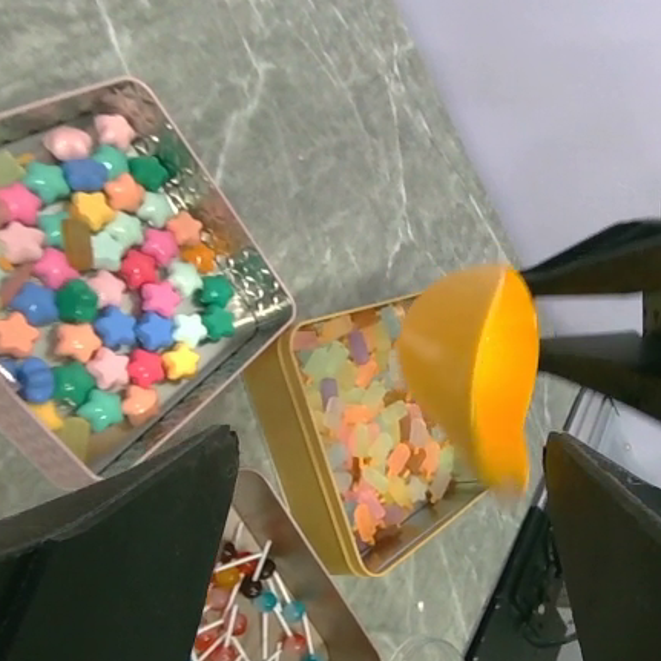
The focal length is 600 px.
**Question:** from the fingertips, is the yellow scoop at pixel column 468, row 341 under 80 mm away
**Answer:** Yes.

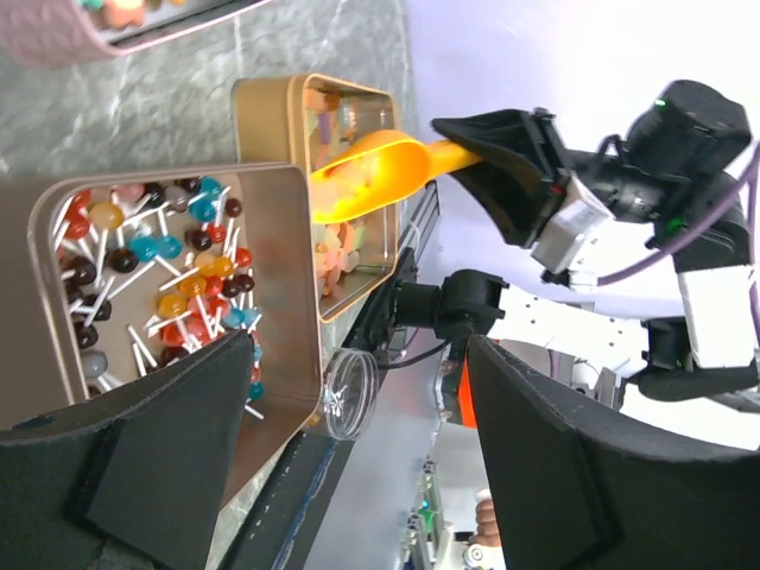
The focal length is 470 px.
**Question:** from the fingertips, is the yellow scoop at pixel column 388, row 165 under 200 mm away
**Answer:** No.

